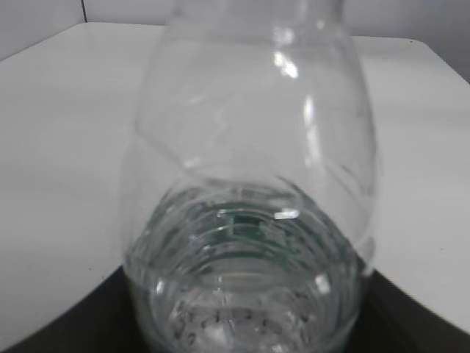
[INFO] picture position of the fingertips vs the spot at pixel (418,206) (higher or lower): lower
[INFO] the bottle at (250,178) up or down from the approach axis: down
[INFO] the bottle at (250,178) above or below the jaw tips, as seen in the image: above
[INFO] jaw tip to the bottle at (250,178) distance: 17 cm
